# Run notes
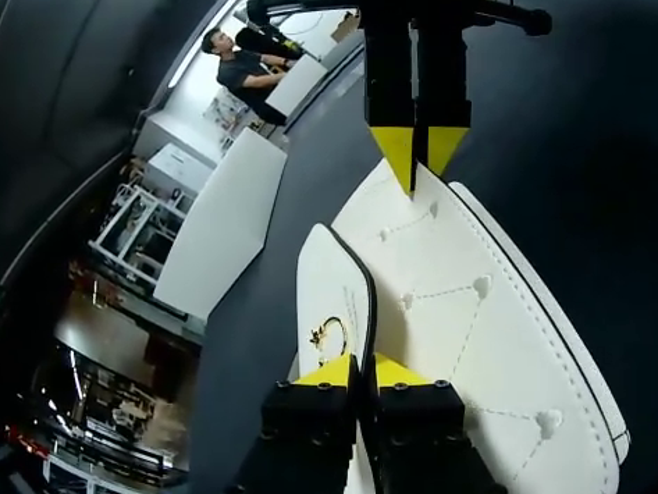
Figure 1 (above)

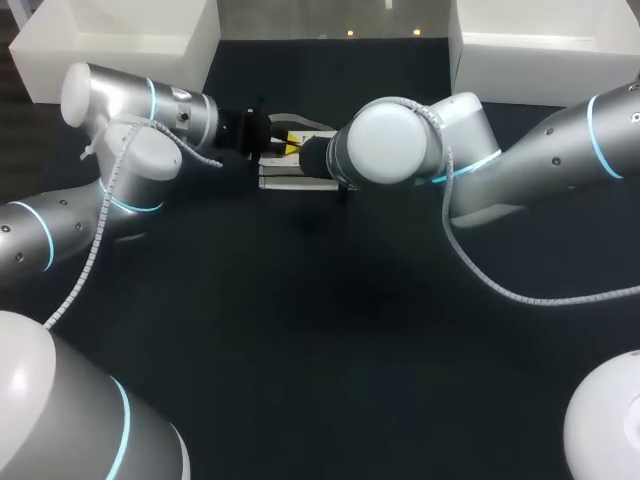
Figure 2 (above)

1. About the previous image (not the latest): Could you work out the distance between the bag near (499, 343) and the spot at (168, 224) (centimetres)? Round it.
Around 427 centimeters.
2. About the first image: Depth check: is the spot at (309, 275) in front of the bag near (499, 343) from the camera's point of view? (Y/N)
N
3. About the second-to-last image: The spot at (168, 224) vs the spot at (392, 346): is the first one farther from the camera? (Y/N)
Y
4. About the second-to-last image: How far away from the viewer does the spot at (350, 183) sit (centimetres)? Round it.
It's about 37 centimeters away.
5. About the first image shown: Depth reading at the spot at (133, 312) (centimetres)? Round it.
Roughly 258 centimeters from the viewpoint.
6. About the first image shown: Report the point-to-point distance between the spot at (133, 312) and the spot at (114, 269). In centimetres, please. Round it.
Roughly 50 centimeters in a straight line.
